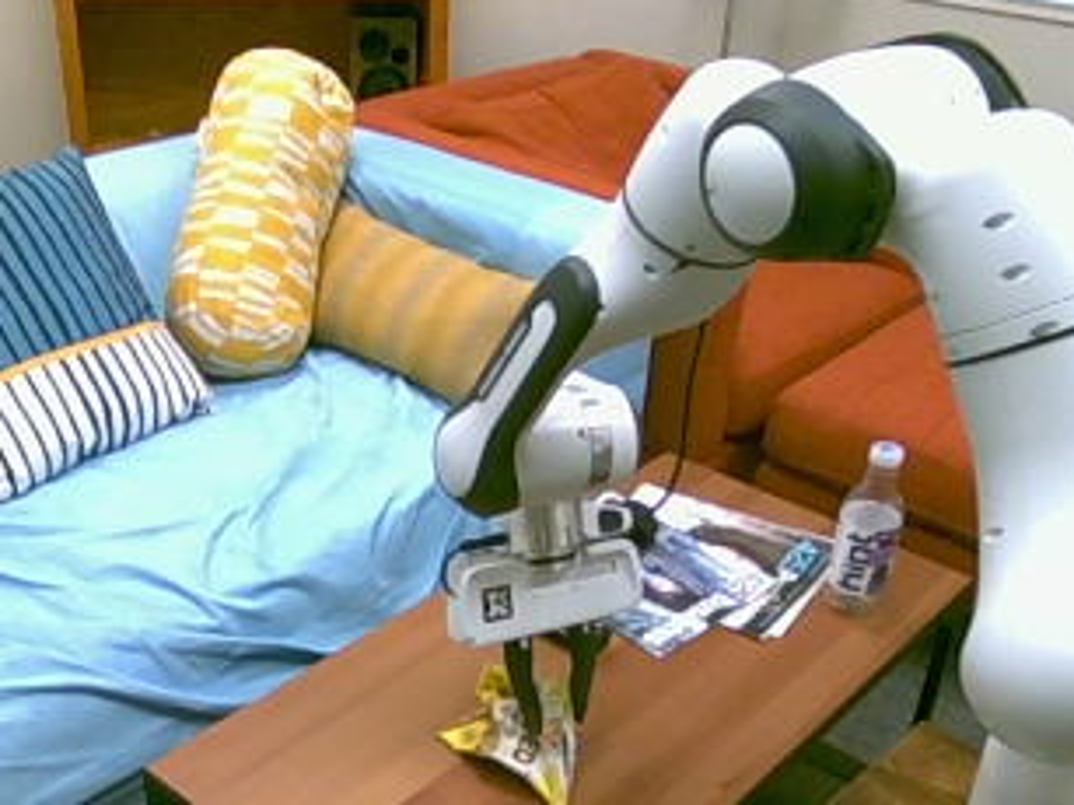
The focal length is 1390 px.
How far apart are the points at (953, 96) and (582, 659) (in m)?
0.631
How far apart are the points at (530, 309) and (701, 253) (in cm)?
14.2
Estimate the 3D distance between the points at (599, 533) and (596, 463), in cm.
14.0
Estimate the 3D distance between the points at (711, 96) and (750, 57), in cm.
4.2
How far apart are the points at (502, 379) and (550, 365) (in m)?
0.056
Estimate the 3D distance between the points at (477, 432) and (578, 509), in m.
0.188
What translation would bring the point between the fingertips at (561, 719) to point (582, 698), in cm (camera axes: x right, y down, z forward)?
2.1, -2.0, 0.5
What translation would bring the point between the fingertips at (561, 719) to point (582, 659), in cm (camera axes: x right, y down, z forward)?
1.9, -5.7, -0.9
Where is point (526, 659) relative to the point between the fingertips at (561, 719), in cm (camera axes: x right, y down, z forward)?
-3.6, -5.8, -3.9
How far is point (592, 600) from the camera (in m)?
1.301
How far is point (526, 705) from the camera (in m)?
1.300
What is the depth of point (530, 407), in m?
1.057
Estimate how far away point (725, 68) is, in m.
0.895
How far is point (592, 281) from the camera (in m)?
0.988
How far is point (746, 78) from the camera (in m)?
0.885
